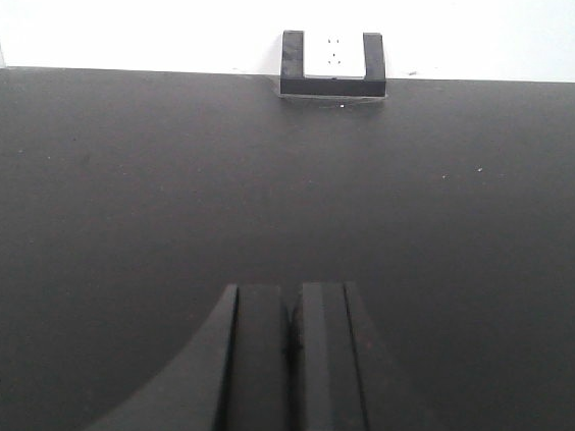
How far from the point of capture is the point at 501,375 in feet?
0.946

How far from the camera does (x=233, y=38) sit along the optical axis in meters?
0.745

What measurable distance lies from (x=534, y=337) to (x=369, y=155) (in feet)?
0.905

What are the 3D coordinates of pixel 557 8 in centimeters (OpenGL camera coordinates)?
(39.3, 30.2, -72.0)

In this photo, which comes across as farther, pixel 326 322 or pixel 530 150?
pixel 530 150

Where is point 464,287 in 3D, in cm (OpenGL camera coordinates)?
(12.4, -5.1, -35.6)

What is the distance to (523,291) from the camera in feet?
1.159

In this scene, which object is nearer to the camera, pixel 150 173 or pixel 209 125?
pixel 150 173

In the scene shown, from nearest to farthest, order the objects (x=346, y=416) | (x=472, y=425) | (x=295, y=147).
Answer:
(x=346, y=416) → (x=472, y=425) → (x=295, y=147)

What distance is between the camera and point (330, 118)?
2.077 ft

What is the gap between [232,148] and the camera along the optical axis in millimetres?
549

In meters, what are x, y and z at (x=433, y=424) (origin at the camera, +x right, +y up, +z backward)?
(0.022, -0.031, -0.077)

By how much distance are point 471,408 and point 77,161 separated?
0.420 meters

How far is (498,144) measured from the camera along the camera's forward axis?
0.576 meters

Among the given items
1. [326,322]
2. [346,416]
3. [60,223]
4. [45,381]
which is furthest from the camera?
[60,223]

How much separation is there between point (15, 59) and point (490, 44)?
0.719 meters

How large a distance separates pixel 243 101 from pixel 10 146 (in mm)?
284

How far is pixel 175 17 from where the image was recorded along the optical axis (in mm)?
727

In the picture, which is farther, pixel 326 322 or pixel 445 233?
pixel 445 233

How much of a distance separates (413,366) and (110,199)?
29.6cm

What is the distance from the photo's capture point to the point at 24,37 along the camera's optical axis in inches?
29.02

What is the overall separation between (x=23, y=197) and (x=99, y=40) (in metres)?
0.387

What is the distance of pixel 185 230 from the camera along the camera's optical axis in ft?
1.343
